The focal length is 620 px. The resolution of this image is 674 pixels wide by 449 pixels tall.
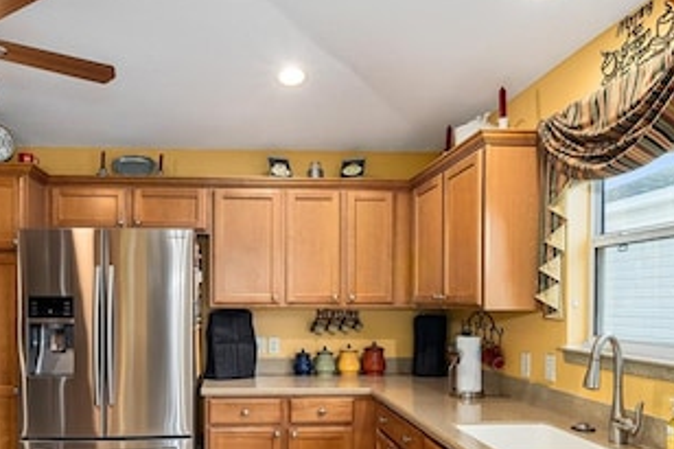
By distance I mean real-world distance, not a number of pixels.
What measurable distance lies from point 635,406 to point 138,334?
2302mm

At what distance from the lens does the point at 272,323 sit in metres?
4.16

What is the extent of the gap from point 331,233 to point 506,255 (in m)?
1.31

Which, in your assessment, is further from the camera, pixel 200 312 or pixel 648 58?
pixel 200 312

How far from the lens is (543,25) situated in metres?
2.77

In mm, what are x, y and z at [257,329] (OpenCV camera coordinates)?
(-558, 729, 4136)

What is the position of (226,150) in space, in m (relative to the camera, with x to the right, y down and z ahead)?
(-0.77, -0.48, 4.23)

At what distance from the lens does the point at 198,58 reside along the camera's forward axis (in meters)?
3.28

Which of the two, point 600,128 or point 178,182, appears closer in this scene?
point 600,128

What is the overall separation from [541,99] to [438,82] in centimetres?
52

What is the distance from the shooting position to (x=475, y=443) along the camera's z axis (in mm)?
2169

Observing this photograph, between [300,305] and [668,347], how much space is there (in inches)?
85.0

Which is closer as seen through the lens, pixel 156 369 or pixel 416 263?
pixel 156 369

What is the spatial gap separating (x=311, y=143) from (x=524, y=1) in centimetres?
189

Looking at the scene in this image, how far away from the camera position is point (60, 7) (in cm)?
279

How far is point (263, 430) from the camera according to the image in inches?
134

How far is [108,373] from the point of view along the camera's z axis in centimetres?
309

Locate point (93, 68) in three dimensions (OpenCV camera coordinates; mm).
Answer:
(-925, -573, 2332)

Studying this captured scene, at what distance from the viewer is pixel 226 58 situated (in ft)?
10.8

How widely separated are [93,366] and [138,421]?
1.26 ft

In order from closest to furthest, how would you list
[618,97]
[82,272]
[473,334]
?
[618,97], [82,272], [473,334]

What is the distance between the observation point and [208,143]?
4.14 metres

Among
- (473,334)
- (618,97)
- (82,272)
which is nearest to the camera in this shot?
(618,97)
